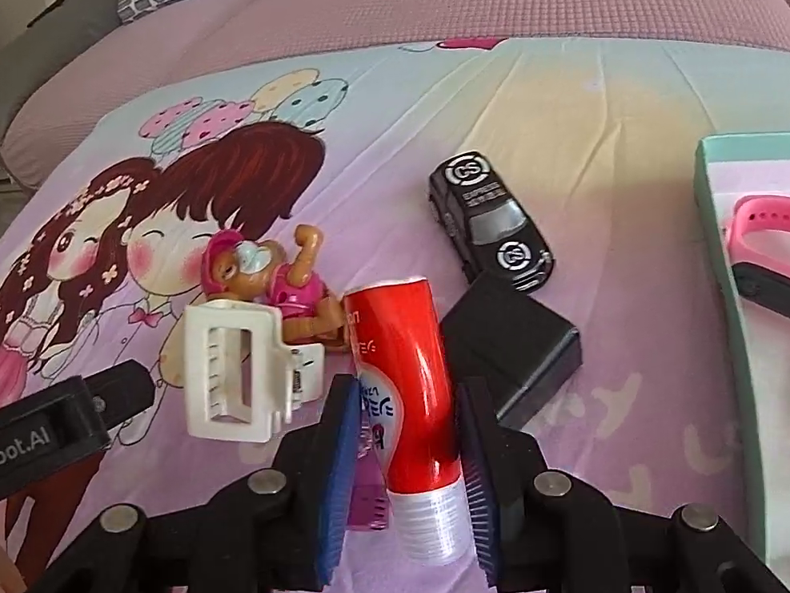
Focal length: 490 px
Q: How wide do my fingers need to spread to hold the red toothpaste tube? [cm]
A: 2.0 centimeters
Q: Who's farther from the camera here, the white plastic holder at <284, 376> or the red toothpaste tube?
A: The white plastic holder
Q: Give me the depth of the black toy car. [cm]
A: 18.5 centimeters
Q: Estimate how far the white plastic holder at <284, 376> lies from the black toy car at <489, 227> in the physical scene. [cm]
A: 9.2 centimeters
